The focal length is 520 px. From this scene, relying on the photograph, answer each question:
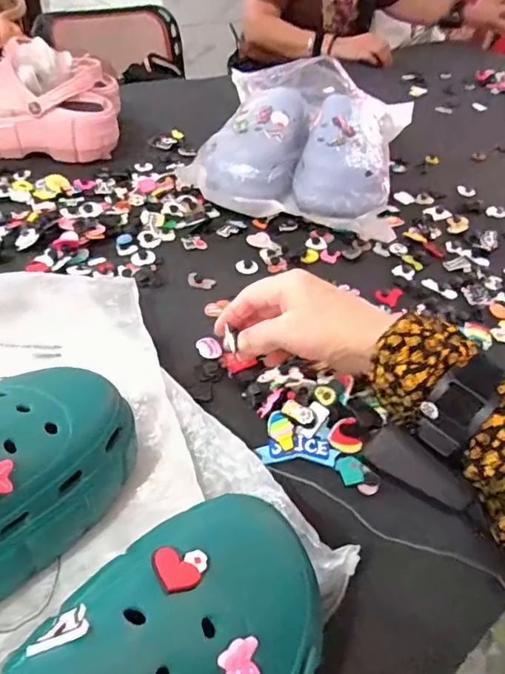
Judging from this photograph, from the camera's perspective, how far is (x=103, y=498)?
33.9cm

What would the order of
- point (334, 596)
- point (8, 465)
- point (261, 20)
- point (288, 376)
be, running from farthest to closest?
point (261, 20)
point (288, 376)
point (334, 596)
point (8, 465)

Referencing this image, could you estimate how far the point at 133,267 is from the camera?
577mm

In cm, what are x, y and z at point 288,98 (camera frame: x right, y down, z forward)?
(4.8, -31.7, 69.4)

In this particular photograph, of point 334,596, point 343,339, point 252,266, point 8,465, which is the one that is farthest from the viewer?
point 252,266

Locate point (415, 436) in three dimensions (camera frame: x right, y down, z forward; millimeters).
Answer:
(104, 64, 335)

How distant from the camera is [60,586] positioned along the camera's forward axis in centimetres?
31.9

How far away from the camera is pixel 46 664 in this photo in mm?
176

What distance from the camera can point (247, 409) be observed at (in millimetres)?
443

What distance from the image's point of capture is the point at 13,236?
0.588m

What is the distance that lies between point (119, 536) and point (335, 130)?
0.553m

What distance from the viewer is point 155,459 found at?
38.6 cm

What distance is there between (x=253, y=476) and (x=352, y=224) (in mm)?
391

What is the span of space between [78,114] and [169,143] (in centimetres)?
15.4

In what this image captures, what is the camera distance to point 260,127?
66.5cm

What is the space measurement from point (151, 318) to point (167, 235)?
0.523 ft

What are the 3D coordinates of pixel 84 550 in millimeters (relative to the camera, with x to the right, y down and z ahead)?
(-109, 139, 341)

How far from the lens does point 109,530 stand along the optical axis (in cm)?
35.2

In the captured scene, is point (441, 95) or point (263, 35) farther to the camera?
point (263, 35)

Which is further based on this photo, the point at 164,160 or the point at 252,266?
the point at 164,160

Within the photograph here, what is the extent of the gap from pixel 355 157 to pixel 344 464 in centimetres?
41.6

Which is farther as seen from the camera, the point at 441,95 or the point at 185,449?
the point at 441,95

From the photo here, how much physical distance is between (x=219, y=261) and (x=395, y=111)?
434 millimetres
